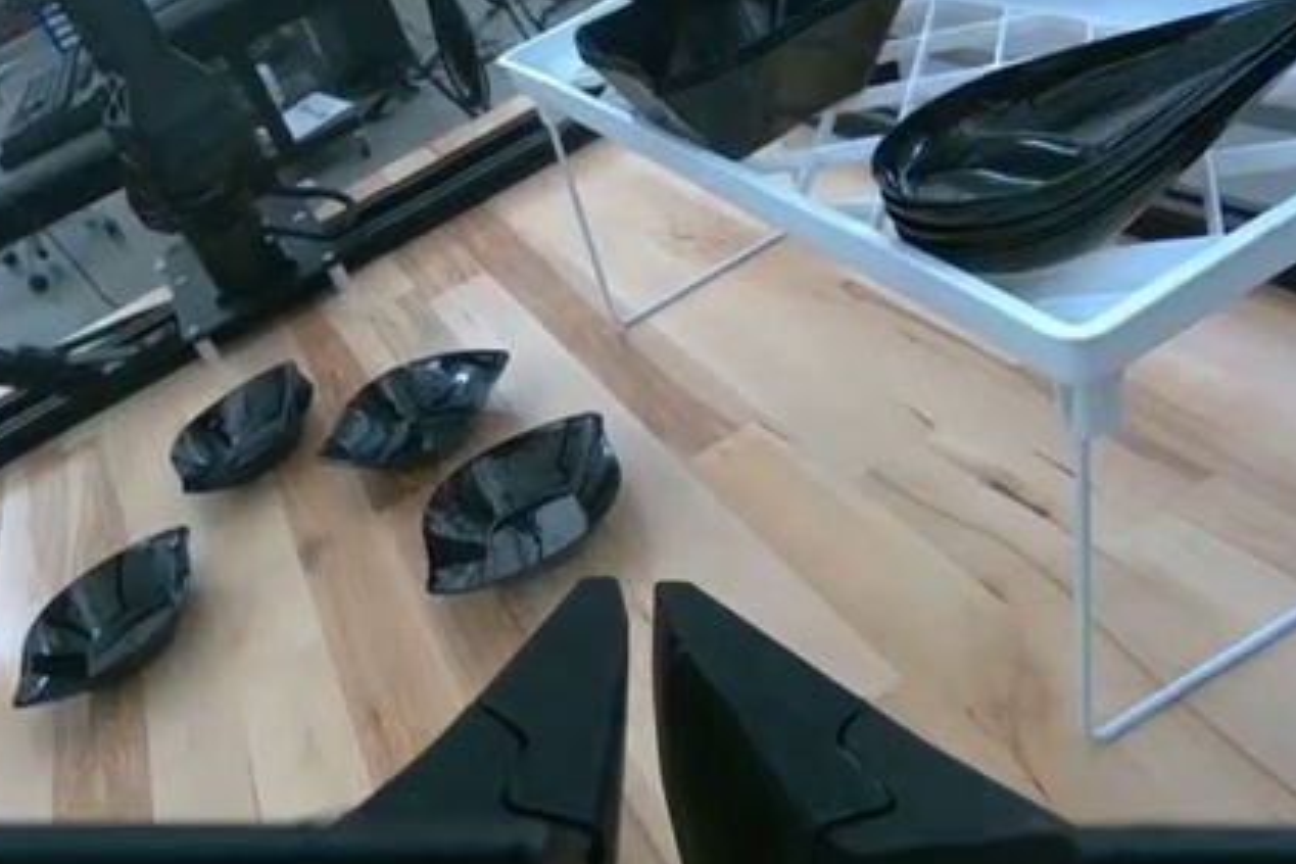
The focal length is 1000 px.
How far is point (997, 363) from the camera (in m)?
0.402
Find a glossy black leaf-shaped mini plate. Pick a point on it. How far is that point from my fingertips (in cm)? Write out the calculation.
Where the fingertips would meet: at (639, 620), depth ~ 10.9 cm
Glossy black leaf-shaped mini plate: at (102, 629), depth ~ 46.6 cm
Forward = object depth - fingertip depth = 46.6 - 10.9 = 35.7 cm
Right of the fingertips ~ -21.8 cm
Down from the fingertips ~ 6.6 cm
Total distance = sqrt(forward**2 + right**2 + down**2) = sqrt(35.7**2 + (-21.8)**2 + 6.6**2) = 42.3 cm
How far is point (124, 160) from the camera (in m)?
0.649
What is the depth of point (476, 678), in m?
0.383
